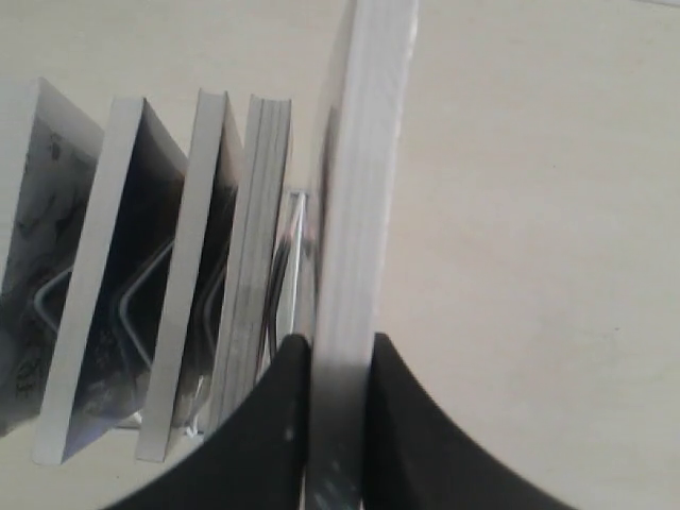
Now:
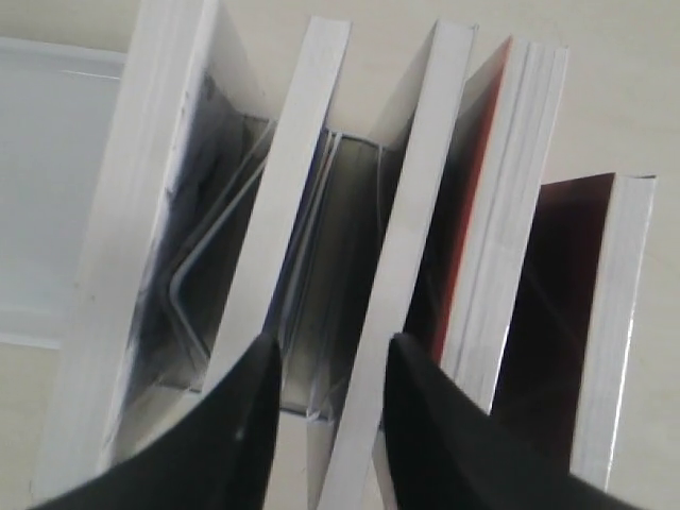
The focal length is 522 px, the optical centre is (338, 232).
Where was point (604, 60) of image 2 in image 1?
[433, 107]
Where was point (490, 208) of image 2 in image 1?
[241, 209]
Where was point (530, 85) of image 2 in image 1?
[260, 127]
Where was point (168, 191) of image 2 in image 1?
[20, 224]
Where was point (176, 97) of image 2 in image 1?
[21, 161]
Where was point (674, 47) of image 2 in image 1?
[487, 90]
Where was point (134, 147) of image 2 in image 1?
out of view
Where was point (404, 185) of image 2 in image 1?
[186, 202]
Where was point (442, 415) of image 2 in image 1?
on the gripper
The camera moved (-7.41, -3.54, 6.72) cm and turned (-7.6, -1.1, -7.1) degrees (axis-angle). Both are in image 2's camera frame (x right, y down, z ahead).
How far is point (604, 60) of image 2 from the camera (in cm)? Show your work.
In image 1: (433, 107)
Lens distortion: small
Without the rotation = (433, 107) rotated by (7.6, 1.1, 7.1) degrees = (467, 45)
Shift in x = 467 - 604 = -137 px
Pixels from centre = 467 - 338 = 129 px
Depth = (focal length × move right - pixels from centre × move ahead) / shift = (522 × (-7.41) - 129 × 6.72) / (-137) = (-3868.02 - 866.88) / (-137) = -4734.9 / (-137) = 34.6 cm
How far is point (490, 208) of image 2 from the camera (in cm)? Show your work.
In image 1: (241, 209)
Lens distortion: small
Without the rotation = (241, 209) rotated by (7.6, 1.1, 7.1) degrees = (258, 128)
Shift in x = 258 - 490 = -232 px
Pixels from centre = 258 - 338 = -80 px
Depth = (focal length × move right - pixels from centre × move ahead) / shift = (522 × (-7.41) - (-80) × 6.72) / (-232) = (-3868.02 - (-537.6)) / (-232) = -3330.42 / (-232) = 14.4 cm
